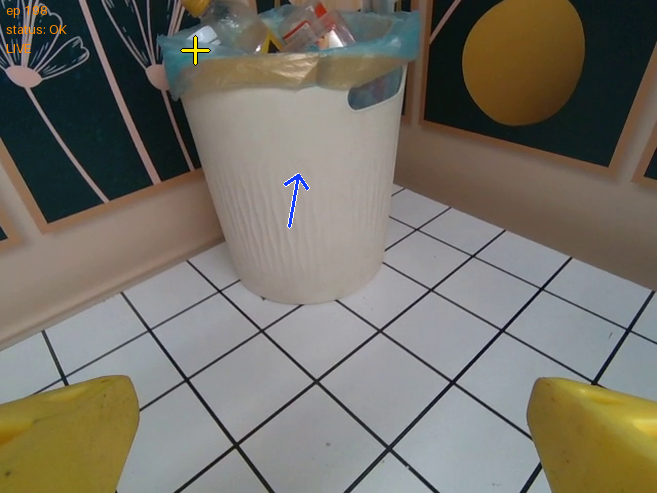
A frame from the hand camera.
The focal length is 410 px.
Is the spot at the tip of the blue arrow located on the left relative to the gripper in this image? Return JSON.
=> {"value": true}
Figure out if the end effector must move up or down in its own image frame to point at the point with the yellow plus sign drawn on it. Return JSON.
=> {"value": "up"}
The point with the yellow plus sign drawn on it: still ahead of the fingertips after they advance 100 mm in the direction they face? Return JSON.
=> {"value": true}
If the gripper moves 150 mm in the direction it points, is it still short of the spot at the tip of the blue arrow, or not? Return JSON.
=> {"value": true}
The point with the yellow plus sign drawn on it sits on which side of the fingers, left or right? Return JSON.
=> {"value": "left"}
